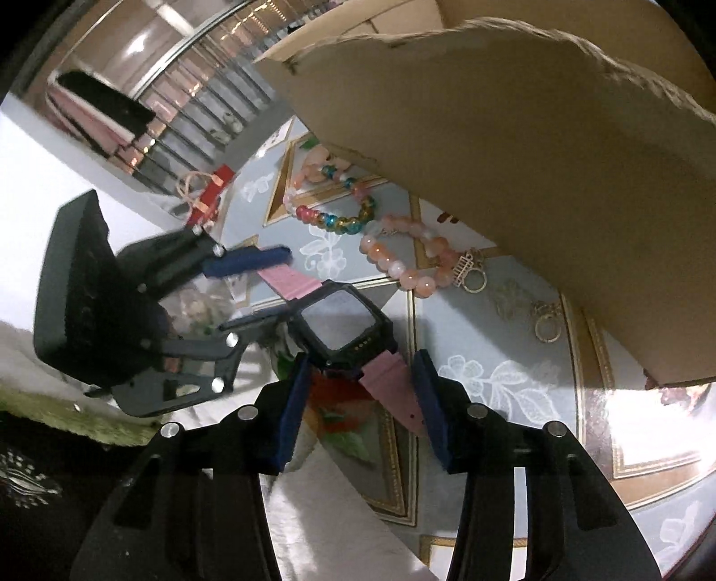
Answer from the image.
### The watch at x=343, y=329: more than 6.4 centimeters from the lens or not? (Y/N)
Y.

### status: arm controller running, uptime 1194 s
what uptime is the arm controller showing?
1194 s

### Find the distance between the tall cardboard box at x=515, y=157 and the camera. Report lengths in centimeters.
7.2 centimeters.

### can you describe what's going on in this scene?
a black digital watch with a pink strap and a couple of beaded bracelets are on a patterned floral table covering, next to a big cardboard box. one dark gripper comes in from the left by the watch, and another reaches up from the bottom edge. a metal railing with some cloth over it shows in the background.

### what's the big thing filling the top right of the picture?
it's a brown cardboard box with a rough top edge.

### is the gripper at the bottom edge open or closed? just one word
open

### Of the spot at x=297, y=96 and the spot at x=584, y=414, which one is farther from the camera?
The spot at x=297, y=96.

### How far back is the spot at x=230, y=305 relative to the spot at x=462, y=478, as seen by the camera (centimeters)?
13.2 centimeters.

